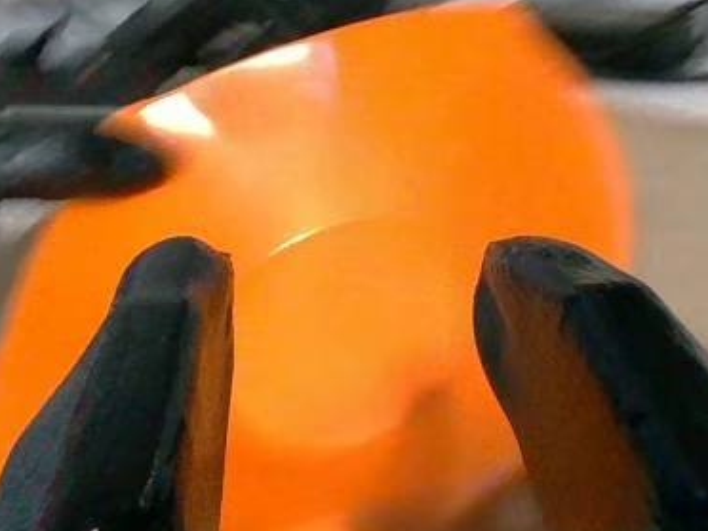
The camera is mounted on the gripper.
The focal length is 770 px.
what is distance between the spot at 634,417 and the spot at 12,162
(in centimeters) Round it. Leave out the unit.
26
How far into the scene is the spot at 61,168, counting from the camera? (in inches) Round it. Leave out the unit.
11
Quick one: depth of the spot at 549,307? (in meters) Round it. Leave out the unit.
0.08
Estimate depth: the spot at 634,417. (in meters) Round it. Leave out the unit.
0.07
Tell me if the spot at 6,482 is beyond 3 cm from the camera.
Yes
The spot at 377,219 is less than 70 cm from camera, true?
Yes
